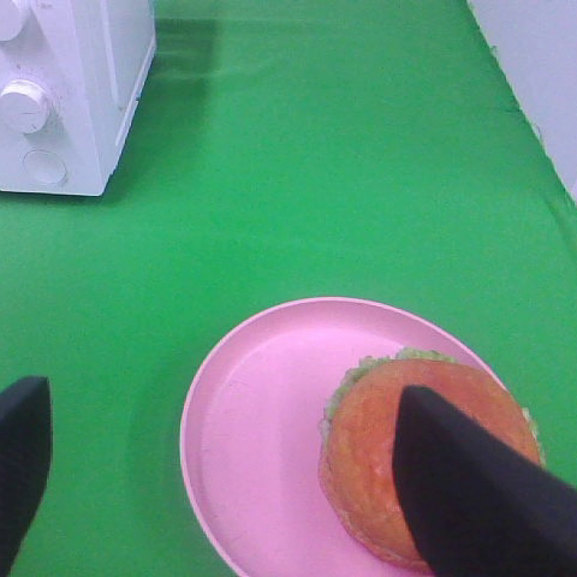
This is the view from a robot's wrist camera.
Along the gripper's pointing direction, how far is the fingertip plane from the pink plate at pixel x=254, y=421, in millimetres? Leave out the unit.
209
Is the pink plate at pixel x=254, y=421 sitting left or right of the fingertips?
right
